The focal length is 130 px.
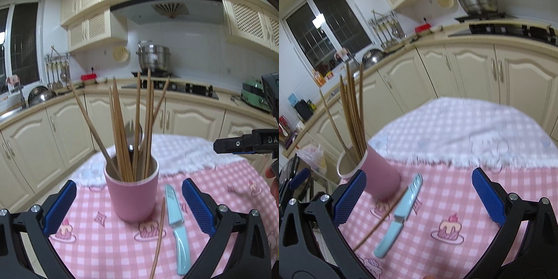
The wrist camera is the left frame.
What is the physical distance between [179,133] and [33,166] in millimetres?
1201

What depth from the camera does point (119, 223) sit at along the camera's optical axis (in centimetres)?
20.2

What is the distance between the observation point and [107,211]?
22.3 cm

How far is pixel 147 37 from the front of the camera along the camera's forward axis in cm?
113.6

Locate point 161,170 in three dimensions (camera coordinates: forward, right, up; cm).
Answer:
(31.9, 5.3, -7.6)

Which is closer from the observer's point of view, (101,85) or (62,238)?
(62,238)

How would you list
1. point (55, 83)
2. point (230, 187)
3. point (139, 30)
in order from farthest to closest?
point (55, 83), point (139, 30), point (230, 187)

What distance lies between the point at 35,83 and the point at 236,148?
1832 mm

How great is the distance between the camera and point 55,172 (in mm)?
1051

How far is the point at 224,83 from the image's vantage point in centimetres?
103.1

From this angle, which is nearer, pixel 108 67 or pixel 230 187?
pixel 230 187

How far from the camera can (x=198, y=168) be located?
1.056ft

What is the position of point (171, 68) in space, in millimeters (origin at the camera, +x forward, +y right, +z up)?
(1224, 348, 751)

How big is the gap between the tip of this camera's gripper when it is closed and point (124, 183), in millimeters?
32

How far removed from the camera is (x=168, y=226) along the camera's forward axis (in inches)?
7.69

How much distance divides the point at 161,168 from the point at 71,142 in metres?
1.117

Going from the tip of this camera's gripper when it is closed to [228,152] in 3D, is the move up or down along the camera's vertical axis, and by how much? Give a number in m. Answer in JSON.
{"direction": "up", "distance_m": 0.024}

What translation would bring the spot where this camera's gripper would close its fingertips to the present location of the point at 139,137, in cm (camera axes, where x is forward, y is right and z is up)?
(7.9, 1.1, 4.1)

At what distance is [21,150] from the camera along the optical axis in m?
0.702

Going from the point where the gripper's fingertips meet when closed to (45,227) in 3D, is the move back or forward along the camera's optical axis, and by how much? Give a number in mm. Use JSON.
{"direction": "back", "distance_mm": 80}

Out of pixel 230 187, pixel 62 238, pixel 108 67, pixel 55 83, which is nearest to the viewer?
pixel 62 238

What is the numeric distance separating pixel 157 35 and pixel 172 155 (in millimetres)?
1372

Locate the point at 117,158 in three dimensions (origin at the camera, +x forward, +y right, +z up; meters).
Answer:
(0.208, -0.035, -0.030)

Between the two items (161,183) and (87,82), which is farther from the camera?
(87,82)

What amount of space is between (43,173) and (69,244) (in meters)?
1.077

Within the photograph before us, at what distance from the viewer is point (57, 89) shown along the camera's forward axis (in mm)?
1370

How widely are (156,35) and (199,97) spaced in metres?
0.932
